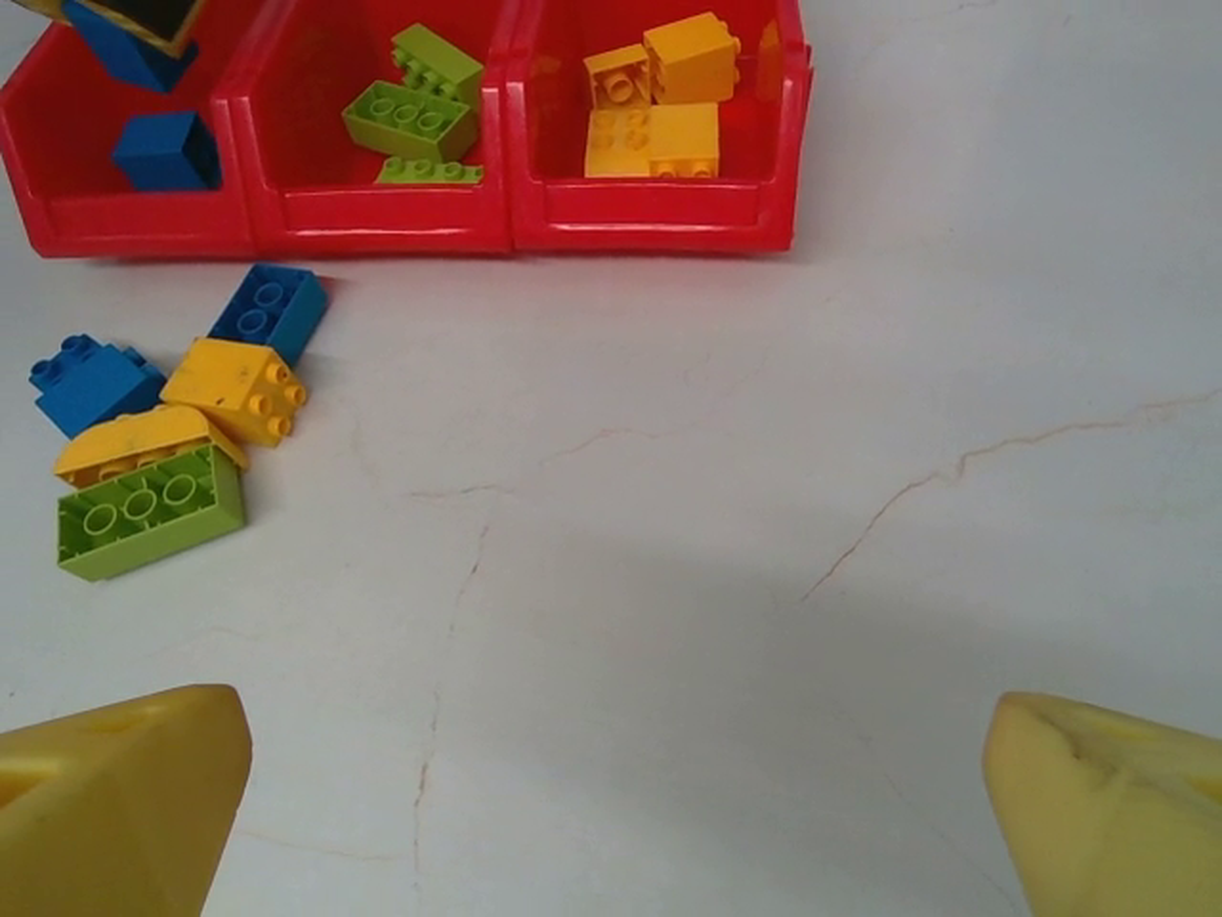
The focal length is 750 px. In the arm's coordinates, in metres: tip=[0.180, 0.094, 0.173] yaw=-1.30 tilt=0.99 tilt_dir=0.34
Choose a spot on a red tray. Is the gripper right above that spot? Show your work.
Red tray: at (273, 77)
Spot straight below the gripper: (664, 825)
Offset right in the picture ≈ -0.167 m
Offset up in the picture ≈ 0.301 m
Picture right, in the arm's axes = (cos(yaw), sin(yaw)) = (cos(-1.30), sin(-1.30)) = (0.267, -0.964)
Picture up, in the arm's axes = (-sin(yaw), cos(yaw)) = (0.964, 0.267)
Move = offset right × picture right + offset up × picture up = -0.167 × (0.267, -0.964) + 0.301 × (0.964, 0.267) = (0.246, 0.241) m
Target = tip + move = (0.180, 0.094) + (0.246, 0.241) = (0.426, 0.335) m
Length of the move = √(0.246² + 0.241²) = 0.344 m
Lined up (within 0.02 m)? 0.344 ≥ 0.02, so no
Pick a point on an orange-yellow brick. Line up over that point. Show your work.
Orange-yellow brick: at (239, 383)
Spot straight below the gripper: (664, 825)
Offset right in the picture ≈ -0.166 m
Offset up in the picture ≈ 0.158 m
Picture right, in the arm's axes = (cos(yaw), sin(yaw)) = (cos(-1.30), sin(-1.30)) = (0.267, -0.964)
Picture up, in the arm's axes = (-sin(yaw), cos(yaw)) = (0.964, 0.267)
Move = offset right × picture right + offset up × picture up = -0.166 × (0.267, -0.964) + 0.158 × (0.964, 0.267) = (0.108, 0.202) m
Target = tip + move = (0.180, 0.094) + (0.108, 0.202) = (0.288, 0.296) m
Length of the move = √(0.108² + 0.202²) = 0.229 m
Already lined up (within 0.02 m)? 0.229 ≥ 0.02, so no
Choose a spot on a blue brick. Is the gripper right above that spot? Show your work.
Blue brick: at (90, 383)
Spot straight below the gripper: (664, 825)
Offset right in the picture ≈ -0.233 m
Offset up in the picture ≈ 0.162 m
Picture right, in the arm's axes = (cos(yaw), sin(yaw)) = (cos(-1.30), sin(-1.30)) = (0.267, -0.964)
Picture up, in the arm's axes = (-sin(yaw), cos(yaw)) = (0.964, 0.267)
Move = offset right × picture right + offset up × picture up = -0.233 × (0.267, -0.964) + 0.162 × (0.964, 0.267) = (0.094, 0.268) m
Target = tip + move = (0.180, 0.094) + (0.094, 0.268) = (0.274, 0.362) m
Length of the move = √(0.094² + 0.268²) = 0.284 m
Lined up (within 0.02 m)? 0.284 ≥ 0.02, so no
